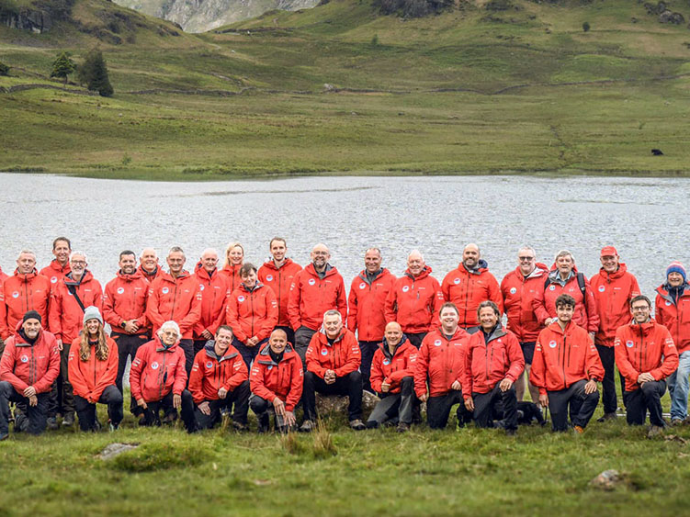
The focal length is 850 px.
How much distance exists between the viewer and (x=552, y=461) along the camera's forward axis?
11202mm

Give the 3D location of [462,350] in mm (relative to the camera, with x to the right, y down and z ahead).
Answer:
(1839, 1439, 13396)

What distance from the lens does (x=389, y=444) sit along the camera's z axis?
483 inches

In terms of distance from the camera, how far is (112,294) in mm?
15035

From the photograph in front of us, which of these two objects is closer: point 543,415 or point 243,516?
point 243,516

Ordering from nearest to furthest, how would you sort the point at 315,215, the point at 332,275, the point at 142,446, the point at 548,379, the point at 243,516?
the point at 243,516 < the point at 142,446 < the point at 548,379 < the point at 332,275 < the point at 315,215

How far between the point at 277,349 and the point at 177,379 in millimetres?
1635

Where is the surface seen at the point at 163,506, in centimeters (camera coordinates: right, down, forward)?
(-191, 261, 887)

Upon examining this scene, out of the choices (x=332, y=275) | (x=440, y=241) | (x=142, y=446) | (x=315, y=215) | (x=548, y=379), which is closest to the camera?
(x=142, y=446)

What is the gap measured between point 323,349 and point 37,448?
4.67 m

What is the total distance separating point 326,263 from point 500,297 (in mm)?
3196

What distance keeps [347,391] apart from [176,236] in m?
32.1

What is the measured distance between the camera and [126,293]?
1500 cm

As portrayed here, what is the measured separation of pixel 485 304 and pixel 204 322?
5307 mm

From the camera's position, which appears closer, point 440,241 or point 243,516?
point 243,516

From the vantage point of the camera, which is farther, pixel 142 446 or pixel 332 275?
pixel 332 275

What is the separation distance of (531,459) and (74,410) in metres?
7.26

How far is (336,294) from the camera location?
15.6 m

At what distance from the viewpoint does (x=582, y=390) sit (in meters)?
12.9

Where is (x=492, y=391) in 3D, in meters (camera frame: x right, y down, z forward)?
(2.27, 2.06, 13.26)

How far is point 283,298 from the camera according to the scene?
15998 millimetres

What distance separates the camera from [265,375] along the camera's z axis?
13554mm

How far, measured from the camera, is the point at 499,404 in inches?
531
